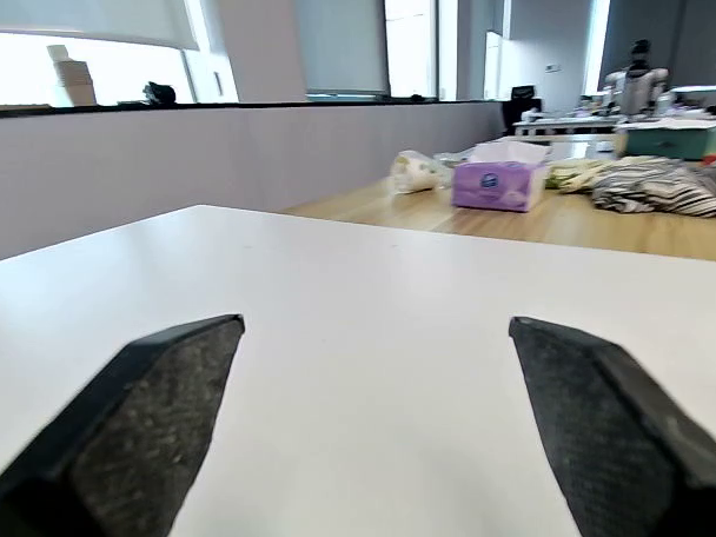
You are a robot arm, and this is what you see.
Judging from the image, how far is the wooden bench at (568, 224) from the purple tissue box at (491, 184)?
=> 129 millimeters.
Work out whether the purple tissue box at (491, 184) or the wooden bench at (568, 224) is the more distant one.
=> The purple tissue box.
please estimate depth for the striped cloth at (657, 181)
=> 499 millimeters.
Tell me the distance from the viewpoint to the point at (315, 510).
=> 129 millimeters.
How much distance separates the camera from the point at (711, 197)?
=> 460 millimeters.
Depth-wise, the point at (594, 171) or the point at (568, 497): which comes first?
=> The point at (568, 497).
